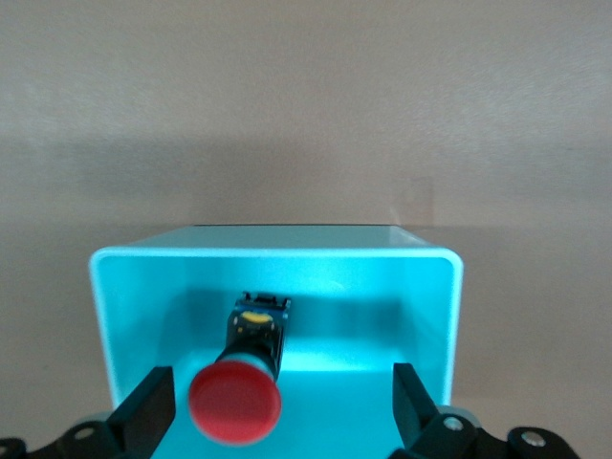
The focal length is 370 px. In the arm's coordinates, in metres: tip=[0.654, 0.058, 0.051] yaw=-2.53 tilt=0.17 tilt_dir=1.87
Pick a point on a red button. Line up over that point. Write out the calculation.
Red button: pixel (236, 403)
Going straight down, the gripper lands at: (285, 373)
Offset right in the picture ~ -0.019 m
Offset up in the picture ~ -0.004 m
Picture right, in the arm's axes = (cos(yaw), sin(yaw)) = (cos(-2.53), sin(-2.53)) = (-0.819, -0.574)
Picture up, in the arm's axes = (-sin(yaw), cos(yaw)) = (0.574, -0.819)
Move = offset right * picture right + offset up * picture up = -0.019 * (-0.819, -0.574) + (-0.004) * (0.574, -0.819) = (0.013, 0.014) m
Target = tip + move = (0.654, 0.058) + (0.013, 0.014) = (0.667, 0.072) m
Length of the move = sqrt(0.013**2 + 0.014**2) = 0.019 m
Lined up to begin with (within 0.02 m)? 0.019 < 0.02, so yes
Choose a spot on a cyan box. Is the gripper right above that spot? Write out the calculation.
Cyan box: pixel (278, 251)
Going straight down, the gripper lands at: (285, 373)
Offset right in the picture ~ -0.001 m
Offset up in the picture ~ 0.057 m
Picture right, in the arm's axes = (cos(yaw), sin(yaw)) = (cos(-2.53), sin(-2.53)) = (-0.819, -0.574)
Picture up, in the arm's axes = (-sin(yaw), cos(yaw)) = (0.574, -0.819)
Move = offset right * picture right + offset up * picture up = -0.001 * (-0.819, -0.574) + 0.057 * (0.574, -0.819) = (0.034, -0.046) m
Target = tip + move = (0.654, 0.058) + (0.034, -0.046) = (0.688, 0.012) m
Length of the move = sqrt(0.034**2 + (-0.046)**2) = 0.057 m
Lined up (within 0.02 m)? 0.057 >= 0.02, so no
